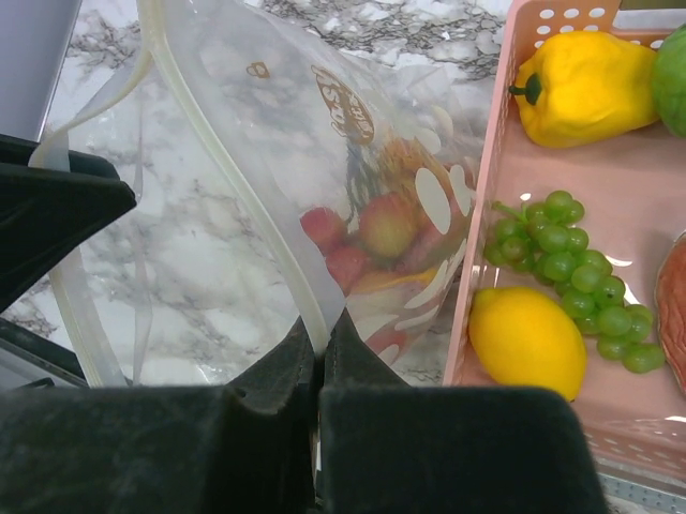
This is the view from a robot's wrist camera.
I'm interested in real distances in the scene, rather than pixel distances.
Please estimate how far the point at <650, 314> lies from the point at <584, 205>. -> Straight line: 3.6 inches.
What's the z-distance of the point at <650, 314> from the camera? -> Depth: 10.8 inches.
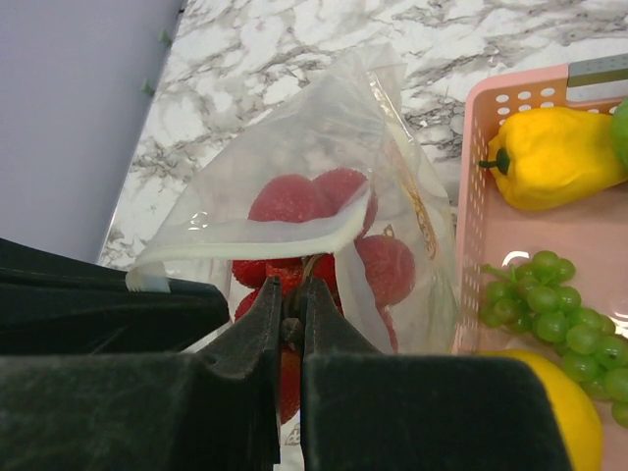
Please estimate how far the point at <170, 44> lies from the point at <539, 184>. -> Straight line: 26.9 inches.
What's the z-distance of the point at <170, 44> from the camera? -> Depth: 27.4 inches.
